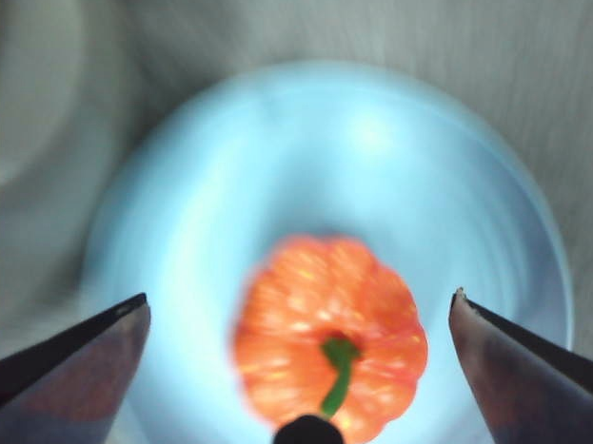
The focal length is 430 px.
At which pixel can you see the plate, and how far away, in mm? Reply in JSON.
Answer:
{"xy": [324, 158], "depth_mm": 214}

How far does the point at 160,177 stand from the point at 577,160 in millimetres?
202

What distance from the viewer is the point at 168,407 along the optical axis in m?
0.199

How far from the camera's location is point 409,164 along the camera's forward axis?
0.208m

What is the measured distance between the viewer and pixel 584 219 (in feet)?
0.681

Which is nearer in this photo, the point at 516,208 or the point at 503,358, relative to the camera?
the point at 503,358

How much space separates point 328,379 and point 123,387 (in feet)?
0.222

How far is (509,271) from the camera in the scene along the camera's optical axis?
0.198 meters

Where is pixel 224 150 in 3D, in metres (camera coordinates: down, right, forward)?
(-0.035, -0.035, 0.207)

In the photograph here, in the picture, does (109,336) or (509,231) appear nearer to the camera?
(109,336)

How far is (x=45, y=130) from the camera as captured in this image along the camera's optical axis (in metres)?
0.142

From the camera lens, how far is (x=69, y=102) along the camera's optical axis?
14.7 centimetres

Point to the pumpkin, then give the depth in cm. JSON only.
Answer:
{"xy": [324, 329], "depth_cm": 15.0}

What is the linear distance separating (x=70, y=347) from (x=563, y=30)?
0.257 meters

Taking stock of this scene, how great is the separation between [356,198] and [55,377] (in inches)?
6.04

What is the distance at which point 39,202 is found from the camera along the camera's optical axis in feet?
0.492

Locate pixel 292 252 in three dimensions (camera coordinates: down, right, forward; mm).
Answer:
(11, -1, 158)

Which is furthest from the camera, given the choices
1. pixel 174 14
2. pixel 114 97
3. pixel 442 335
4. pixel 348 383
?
pixel 174 14

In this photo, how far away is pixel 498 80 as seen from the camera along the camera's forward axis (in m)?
0.218
